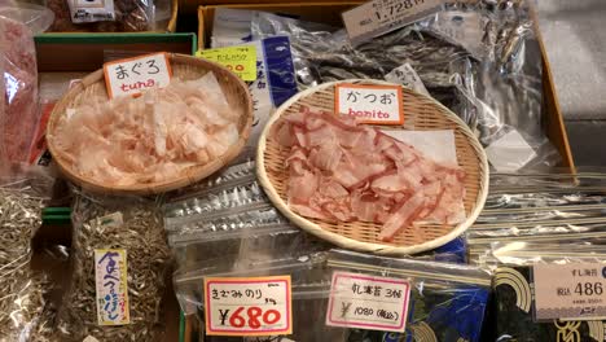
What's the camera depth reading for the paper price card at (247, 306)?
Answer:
Its depth is about 94.4 centimeters.
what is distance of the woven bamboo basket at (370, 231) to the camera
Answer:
Roughly 100.3 centimeters from the viewpoint.
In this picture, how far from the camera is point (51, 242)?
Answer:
The camera is 114.6 centimeters from point (51, 242).
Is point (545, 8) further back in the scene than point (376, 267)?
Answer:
yes
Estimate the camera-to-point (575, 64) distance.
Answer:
It's about 131.7 centimeters away.
